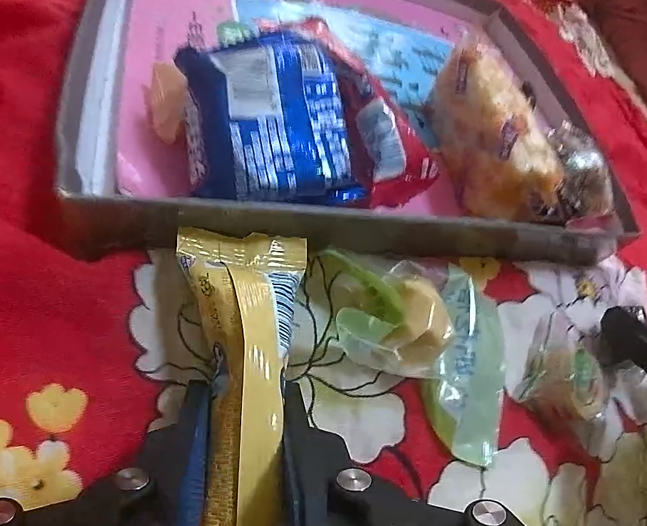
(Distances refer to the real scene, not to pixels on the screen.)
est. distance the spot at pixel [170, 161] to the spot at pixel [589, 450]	23 cm
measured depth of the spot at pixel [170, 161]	15 cm
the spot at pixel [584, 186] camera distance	22 cm
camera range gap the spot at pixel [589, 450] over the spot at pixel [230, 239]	4 cm
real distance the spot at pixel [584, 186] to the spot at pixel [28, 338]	27 cm
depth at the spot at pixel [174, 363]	12 cm
